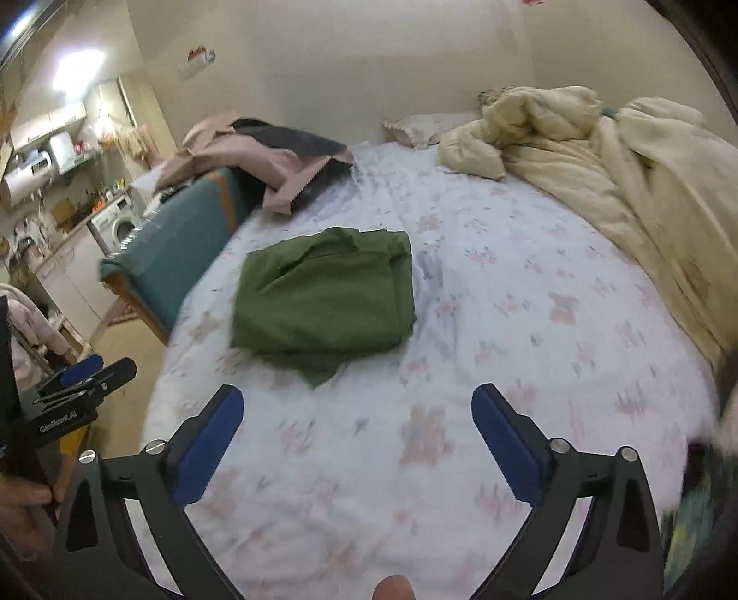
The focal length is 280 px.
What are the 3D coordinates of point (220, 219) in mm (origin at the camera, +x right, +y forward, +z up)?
(-386, 701, 244)

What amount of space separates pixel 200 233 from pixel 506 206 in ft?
2.376

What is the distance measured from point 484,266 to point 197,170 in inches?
35.01

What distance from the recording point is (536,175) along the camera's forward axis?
0.591 metres

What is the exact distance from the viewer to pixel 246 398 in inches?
14.15

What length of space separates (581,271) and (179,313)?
75.3 centimetres

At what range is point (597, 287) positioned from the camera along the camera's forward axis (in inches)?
12.83

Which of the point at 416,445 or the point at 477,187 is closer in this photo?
the point at 416,445

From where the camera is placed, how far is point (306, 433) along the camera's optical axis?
30.6cm

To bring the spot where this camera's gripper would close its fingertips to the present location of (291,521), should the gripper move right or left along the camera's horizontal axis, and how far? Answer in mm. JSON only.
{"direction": "left", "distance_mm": 71}

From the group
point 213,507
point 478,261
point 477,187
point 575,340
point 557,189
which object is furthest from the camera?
point 477,187

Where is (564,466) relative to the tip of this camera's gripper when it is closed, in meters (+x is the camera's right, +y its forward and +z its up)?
(0.057, -0.075, -0.008)

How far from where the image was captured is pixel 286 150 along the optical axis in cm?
79.4

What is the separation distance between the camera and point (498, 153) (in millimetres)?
649

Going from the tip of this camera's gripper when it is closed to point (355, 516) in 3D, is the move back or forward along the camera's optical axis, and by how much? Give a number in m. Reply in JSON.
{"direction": "forward", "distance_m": 0.095}

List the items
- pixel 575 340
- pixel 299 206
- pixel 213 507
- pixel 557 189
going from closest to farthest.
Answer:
pixel 213 507 → pixel 575 340 → pixel 557 189 → pixel 299 206

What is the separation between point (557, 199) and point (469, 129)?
0.348 m

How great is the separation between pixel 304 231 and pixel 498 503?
66.0 centimetres

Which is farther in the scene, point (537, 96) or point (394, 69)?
point (394, 69)

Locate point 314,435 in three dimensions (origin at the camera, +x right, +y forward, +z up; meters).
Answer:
(-0.051, 0.303, -0.147)

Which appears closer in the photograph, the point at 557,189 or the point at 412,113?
the point at 557,189

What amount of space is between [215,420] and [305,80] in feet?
5.022

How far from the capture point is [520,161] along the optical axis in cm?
64.3

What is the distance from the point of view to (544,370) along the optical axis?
10.83 inches

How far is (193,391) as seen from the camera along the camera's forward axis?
384mm

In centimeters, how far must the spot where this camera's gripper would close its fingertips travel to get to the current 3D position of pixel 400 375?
22.0

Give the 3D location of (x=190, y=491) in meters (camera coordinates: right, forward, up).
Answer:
(-0.051, 0.062, -0.056)
